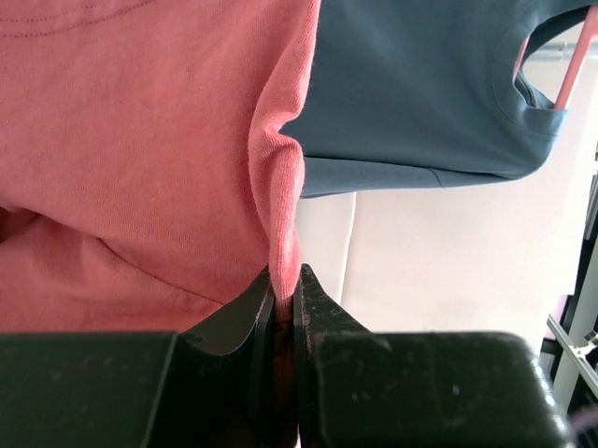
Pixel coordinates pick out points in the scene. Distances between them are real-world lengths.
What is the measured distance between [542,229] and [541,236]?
1.4 centimetres

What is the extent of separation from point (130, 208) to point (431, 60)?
385 millimetres

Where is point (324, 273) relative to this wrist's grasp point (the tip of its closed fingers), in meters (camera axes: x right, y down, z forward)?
(0.056, 0.079, 0.647)

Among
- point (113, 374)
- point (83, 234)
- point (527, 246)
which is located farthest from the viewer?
point (527, 246)

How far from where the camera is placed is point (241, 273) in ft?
0.53

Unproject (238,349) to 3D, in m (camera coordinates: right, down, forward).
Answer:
(-0.011, 0.020, 0.062)

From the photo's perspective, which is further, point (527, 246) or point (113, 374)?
point (527, 246)

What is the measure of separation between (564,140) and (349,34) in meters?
0.43

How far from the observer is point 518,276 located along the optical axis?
2.229 ft

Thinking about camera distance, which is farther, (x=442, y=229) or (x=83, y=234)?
(x=442, y=229)

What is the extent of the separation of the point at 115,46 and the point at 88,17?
1.8 cm

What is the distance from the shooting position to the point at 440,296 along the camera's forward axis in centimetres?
73.2

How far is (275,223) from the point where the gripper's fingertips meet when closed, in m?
0.04

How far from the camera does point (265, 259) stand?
155 mm

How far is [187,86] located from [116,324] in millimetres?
117

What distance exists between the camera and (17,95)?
0.17 m

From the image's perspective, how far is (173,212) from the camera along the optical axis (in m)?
0.16

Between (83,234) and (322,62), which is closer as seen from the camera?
(83,234)

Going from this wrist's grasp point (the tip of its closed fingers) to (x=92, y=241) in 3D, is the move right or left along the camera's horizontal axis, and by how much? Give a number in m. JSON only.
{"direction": "left", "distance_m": 0.096}

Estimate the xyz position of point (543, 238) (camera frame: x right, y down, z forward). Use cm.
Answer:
(43.5, 1.6, 65.2)

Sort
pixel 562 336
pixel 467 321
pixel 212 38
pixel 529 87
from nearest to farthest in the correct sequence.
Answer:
pixel 212 38 < pixel 529 87 < pixel 467 321 < pixel 562 336

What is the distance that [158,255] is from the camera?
16.4cm

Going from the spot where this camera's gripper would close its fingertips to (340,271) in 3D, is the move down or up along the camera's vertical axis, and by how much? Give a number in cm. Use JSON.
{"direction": "down", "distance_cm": 7.3}

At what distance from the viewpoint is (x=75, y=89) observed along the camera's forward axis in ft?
0.55

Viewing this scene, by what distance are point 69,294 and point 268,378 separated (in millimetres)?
135

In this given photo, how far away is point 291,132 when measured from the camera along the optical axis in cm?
46.1

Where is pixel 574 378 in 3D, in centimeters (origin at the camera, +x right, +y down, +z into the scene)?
(218.5, 119.7, 290.0)
